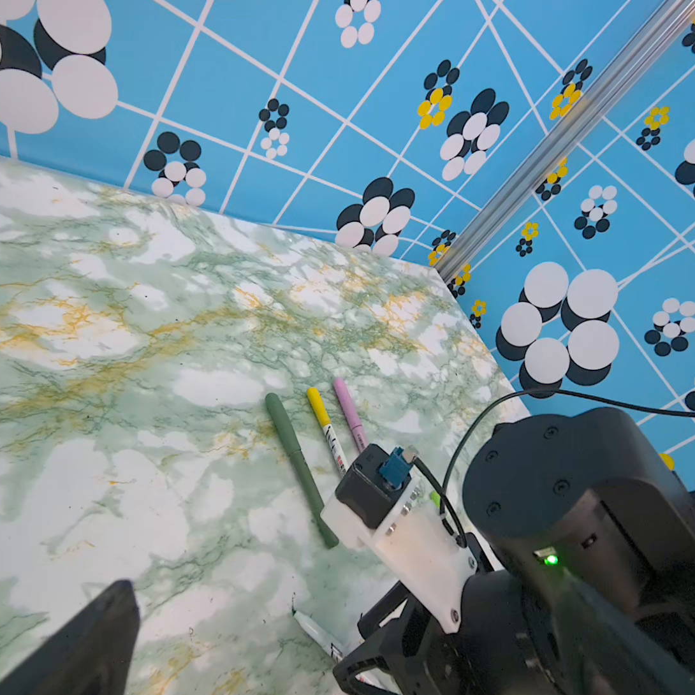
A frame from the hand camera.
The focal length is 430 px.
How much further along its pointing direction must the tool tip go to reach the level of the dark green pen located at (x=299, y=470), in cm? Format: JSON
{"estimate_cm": 23}
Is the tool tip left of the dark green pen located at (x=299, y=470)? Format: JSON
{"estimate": false}
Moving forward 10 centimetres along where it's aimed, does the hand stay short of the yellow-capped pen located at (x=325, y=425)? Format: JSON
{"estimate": true}
